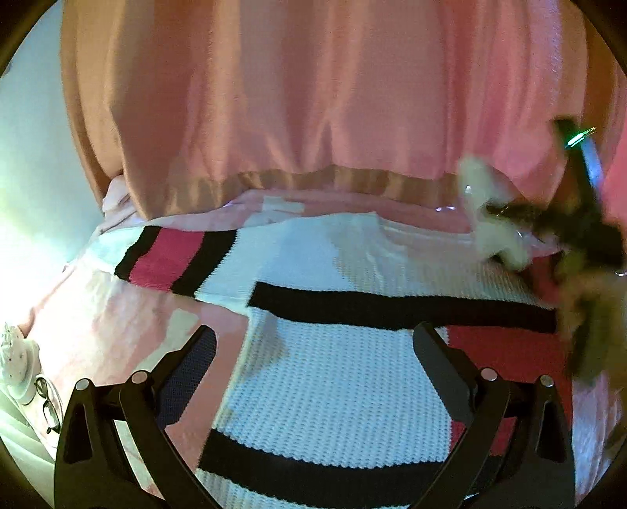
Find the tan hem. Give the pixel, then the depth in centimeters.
x=334, y=178, 40.0 centimeters
